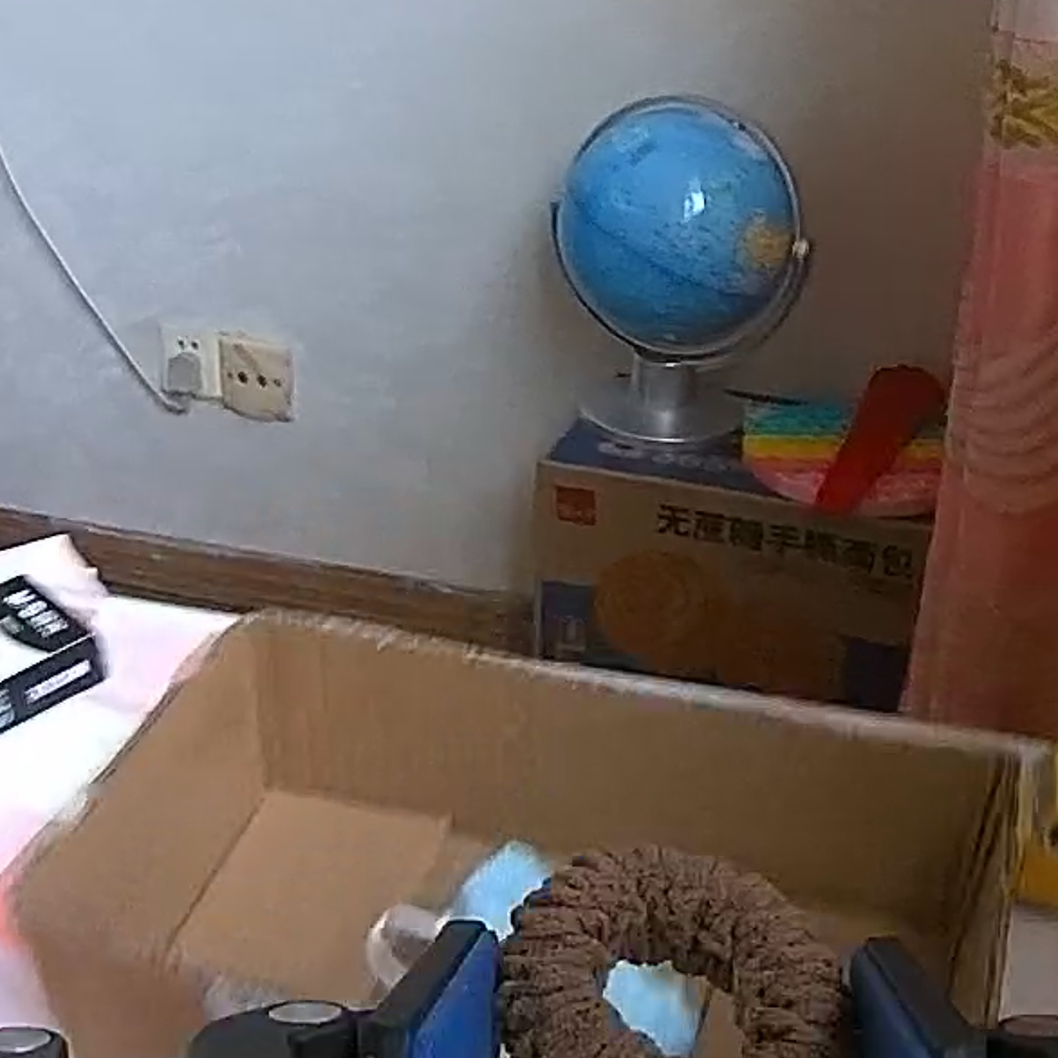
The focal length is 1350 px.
### A hand reaching in from which edge of the photo is more likely to knock the brown cardboard box at (327,768), right or left?
left

### Where would you grab the brown cardboard box at (327,768), its left or right side, to pull it in toward the middle of the image?
right

